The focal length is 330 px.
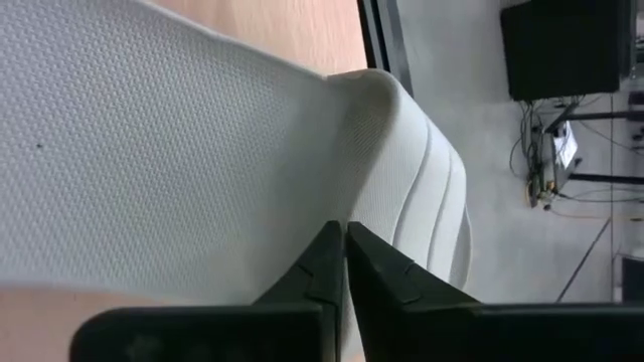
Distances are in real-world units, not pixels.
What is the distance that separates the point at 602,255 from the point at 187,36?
16.927 ft

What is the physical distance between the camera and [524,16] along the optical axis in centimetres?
196.9

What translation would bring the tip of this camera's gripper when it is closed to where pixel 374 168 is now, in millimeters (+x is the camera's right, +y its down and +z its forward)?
(12, -23, 29)

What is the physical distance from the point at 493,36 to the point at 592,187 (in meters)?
1.973

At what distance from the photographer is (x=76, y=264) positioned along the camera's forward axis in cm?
10.7

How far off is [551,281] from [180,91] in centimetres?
369.6

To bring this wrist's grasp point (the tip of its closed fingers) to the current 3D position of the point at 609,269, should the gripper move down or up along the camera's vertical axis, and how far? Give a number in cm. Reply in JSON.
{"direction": "down", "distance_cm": 113.3}

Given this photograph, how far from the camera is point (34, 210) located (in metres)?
0.100

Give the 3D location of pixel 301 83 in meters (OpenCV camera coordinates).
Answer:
(-0.009, -0.043, 0.148)

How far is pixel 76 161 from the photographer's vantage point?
10.5 cm

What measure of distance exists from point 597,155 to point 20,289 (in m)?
4.116

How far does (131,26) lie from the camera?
4.35 inches

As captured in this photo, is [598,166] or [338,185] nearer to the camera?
[338,185]

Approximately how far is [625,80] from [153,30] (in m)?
2.527

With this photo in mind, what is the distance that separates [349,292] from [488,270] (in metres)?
2.480

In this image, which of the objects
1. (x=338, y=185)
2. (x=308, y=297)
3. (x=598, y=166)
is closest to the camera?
(x=308, y=297)

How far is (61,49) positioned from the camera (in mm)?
101

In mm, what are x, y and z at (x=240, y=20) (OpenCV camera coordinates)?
(-34, -66, 136)

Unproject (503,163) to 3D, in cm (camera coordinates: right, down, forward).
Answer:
(126.4, -10.9, 226.5)

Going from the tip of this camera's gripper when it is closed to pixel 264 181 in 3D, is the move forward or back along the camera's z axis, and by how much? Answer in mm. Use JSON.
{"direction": "forward", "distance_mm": 32}

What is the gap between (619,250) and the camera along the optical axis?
432.1 cm

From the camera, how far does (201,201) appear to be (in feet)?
0.417

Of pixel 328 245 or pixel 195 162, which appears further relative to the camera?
pixel 195 162

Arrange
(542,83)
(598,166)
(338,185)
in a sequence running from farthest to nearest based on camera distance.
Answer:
(598,166)
(542,83)
(338,185)

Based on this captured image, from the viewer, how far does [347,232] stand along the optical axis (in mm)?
97

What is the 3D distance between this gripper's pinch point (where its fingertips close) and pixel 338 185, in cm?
3.9
